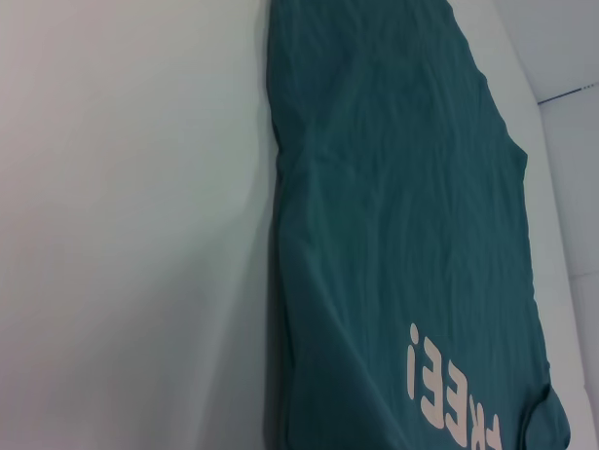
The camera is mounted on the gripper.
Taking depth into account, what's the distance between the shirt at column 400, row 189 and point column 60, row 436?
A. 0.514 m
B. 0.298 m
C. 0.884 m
B. 0.298 m
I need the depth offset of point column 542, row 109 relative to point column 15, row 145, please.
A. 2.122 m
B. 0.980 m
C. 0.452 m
B. 0.980 m
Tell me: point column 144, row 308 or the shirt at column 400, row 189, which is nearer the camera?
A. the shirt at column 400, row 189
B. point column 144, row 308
B. point column 144, row 308
